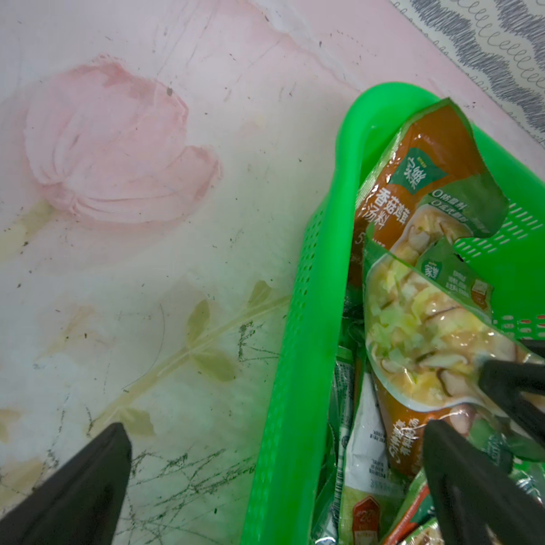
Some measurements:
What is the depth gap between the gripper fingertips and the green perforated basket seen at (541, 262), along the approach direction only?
Approx. 0.167 m
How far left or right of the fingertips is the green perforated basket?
Right 0.222 m
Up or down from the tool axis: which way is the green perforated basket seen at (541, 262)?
Down
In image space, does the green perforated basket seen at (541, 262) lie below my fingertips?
No
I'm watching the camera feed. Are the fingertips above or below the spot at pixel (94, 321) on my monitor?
Below
